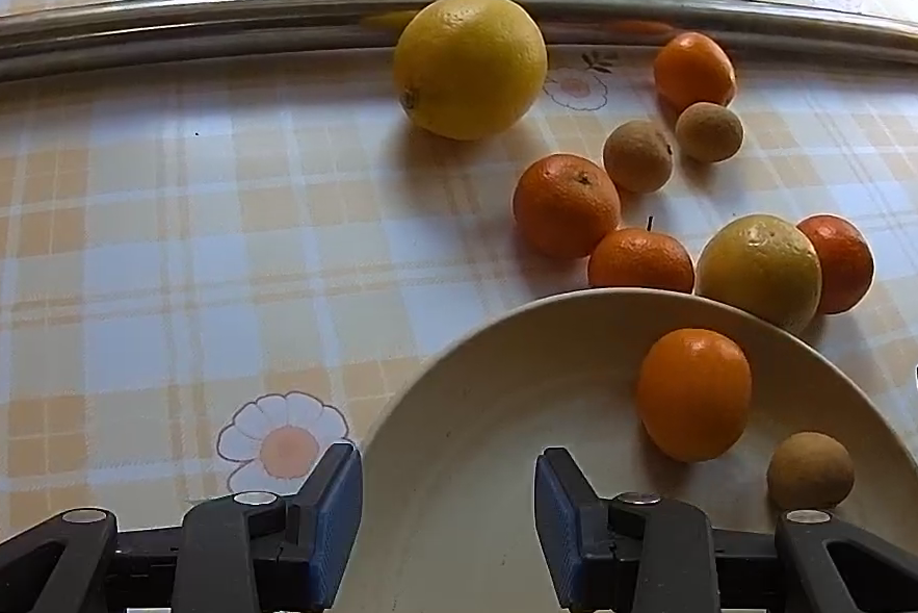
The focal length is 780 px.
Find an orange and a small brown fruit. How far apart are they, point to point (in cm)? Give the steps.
Orange: pixel (698, 377), depth ≈ 21.8 cm
Small brown fruit: pixel (634, 151), depth ≈ 29.3 cm
Difference in the image plane ≈ 7.8 cm
Depth difference = 29.3 - 21.8 = 7.5 cm
Total distance = sqrt(difference in the image plane^2 + depth difference^2) = sqrt(7.8^2 + 7.5^2) = 10.8 cm
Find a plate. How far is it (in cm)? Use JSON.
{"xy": [449, 584], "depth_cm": 20.1}
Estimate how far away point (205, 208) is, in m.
0.266
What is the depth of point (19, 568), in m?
0.079
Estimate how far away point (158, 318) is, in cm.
23.7
